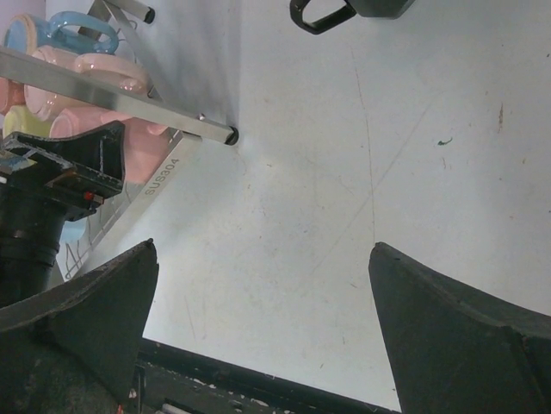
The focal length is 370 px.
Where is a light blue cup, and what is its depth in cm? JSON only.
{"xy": [31, 34], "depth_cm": 43.7}
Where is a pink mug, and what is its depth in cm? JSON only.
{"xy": [145, 137], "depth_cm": 41.2}
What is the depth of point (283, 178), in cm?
42.5
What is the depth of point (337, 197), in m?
0.388
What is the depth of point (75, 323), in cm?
8.4
